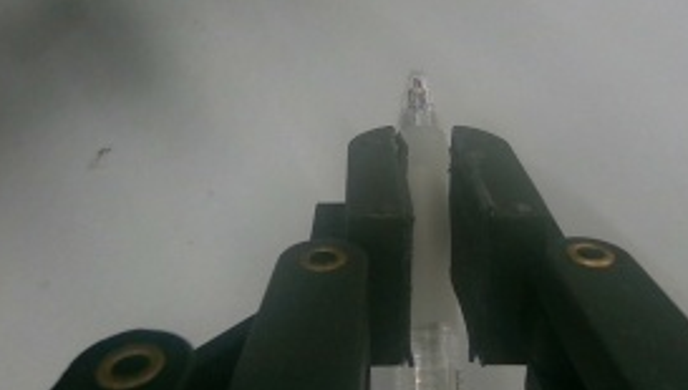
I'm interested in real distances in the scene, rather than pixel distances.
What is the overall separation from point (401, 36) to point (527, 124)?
5.1cm

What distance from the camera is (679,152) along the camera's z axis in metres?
0.137

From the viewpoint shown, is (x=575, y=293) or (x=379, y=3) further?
(x=379, y=3)

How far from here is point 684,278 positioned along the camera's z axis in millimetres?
121

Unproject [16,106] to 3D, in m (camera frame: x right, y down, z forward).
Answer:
(-0.102, -0.028, 0.177)

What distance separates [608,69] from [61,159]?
16.1cm

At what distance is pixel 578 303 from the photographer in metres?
0.062

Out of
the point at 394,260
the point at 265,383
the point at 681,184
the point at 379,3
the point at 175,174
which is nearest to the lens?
the point at 265,383

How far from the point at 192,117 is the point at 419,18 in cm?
7.7

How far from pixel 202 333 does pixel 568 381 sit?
0.090 m

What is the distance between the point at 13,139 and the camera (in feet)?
0.559

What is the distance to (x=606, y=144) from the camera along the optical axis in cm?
14.1

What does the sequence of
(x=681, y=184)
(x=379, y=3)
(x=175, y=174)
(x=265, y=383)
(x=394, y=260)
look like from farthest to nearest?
(x=379, y=3) → (x=175, y=174) → (x=681, y=184) → (x=394, y=260) → (x=265, y=383)

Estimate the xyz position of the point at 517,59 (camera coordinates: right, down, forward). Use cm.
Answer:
(5.2, -4.1, 16.0)

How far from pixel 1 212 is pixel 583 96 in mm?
165

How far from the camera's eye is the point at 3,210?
0.519ft

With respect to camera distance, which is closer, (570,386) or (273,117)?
(570,386)

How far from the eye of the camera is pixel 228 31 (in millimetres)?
182

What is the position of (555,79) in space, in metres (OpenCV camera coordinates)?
(0.062, -0.034, 0.154)

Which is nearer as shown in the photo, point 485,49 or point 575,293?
point 575,293

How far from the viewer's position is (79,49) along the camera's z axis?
187 millimetres

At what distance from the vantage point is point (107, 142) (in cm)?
16.5

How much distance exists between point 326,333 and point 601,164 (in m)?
0.106
